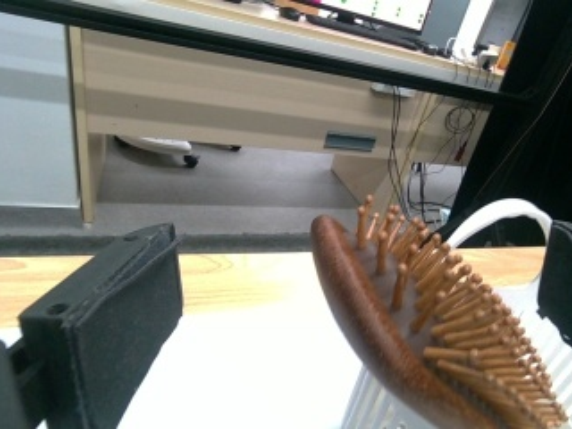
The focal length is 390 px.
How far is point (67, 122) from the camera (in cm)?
109.1
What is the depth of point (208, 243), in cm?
136.3
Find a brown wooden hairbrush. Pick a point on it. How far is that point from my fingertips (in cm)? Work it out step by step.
Where the fingertips would meet: pixel (352, 240), depth ≈ 11.4 cm
Brown wooden hairbrush: pixel (433, 329), depth ≈ 9.9 cm
Forward = object depth - fingertip depth = 9.9 - 11.4 = -1.5 cm
Right of the fingertips ≈ 2.0 cm
Down from the fingertips ≈ 2.2 cm
Distance = √(forward² + right² + down²) = √((-1.5)² + 2.0² + 2.2²) = 3.3 cm
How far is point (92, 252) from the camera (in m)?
1.18
